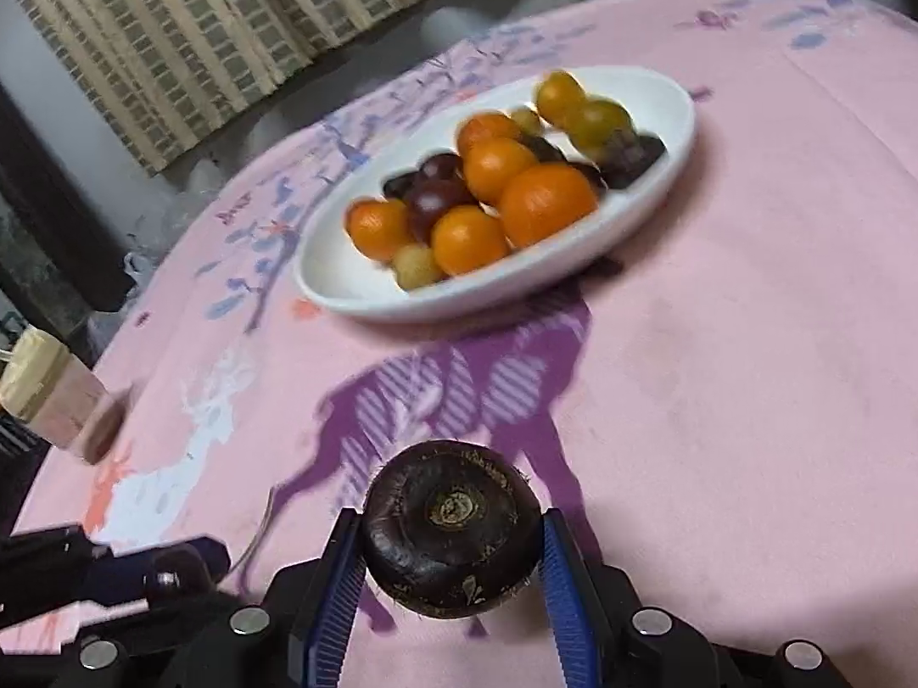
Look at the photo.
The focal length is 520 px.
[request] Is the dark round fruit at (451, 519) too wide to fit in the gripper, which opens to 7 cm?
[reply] no
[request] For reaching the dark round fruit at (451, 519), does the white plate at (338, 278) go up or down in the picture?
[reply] down
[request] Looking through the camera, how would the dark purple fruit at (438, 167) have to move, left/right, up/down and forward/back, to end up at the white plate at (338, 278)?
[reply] 6.1 cm to the left, then 6.4 cm down, then 1.8 cm forward
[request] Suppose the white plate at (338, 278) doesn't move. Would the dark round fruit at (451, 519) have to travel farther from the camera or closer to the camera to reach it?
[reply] farther
